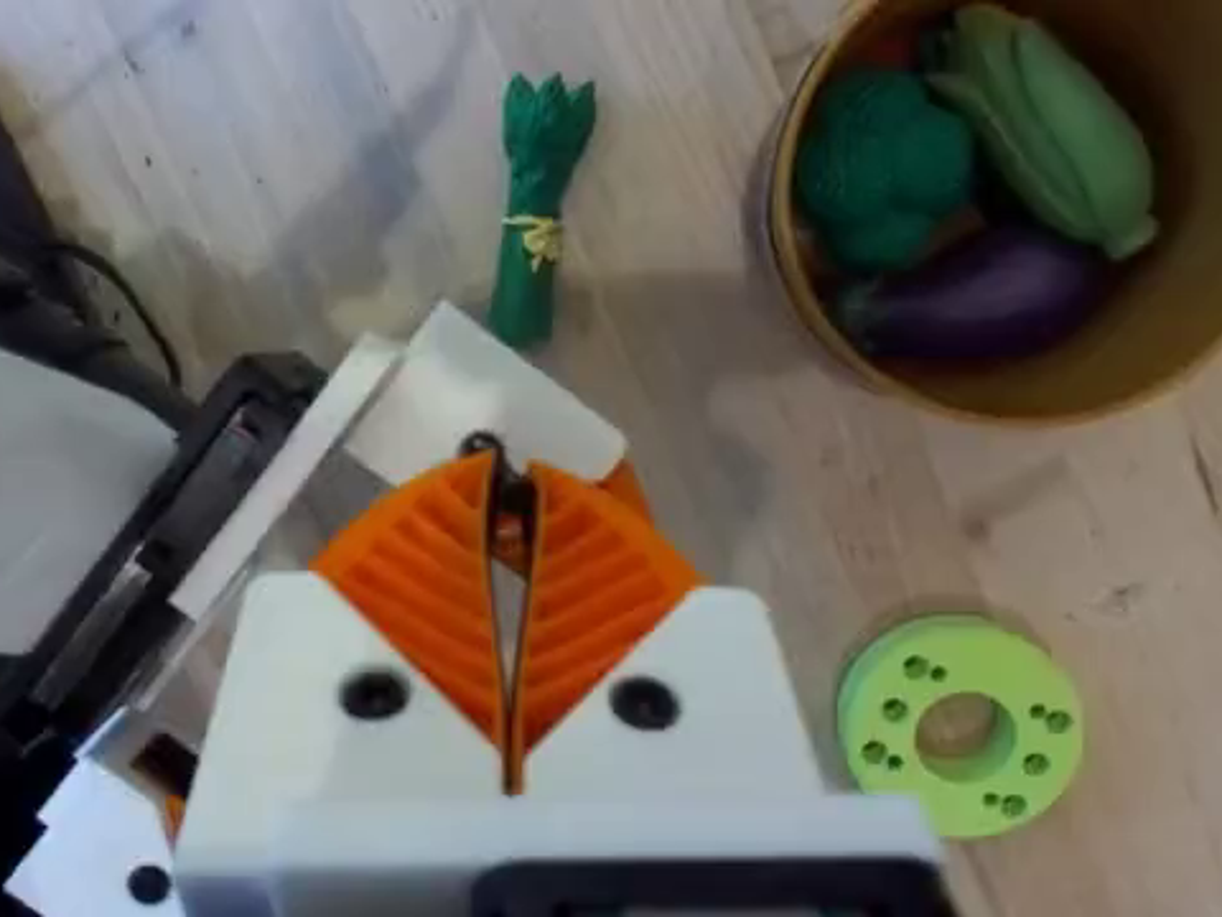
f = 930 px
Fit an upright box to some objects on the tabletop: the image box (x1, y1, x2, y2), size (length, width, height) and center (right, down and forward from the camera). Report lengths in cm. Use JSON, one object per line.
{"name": "lime green ring", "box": [838, 614, 1085, 838], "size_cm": [9.1, 8.1, 2.0], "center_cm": [13.3, 10.2, 39.3]}

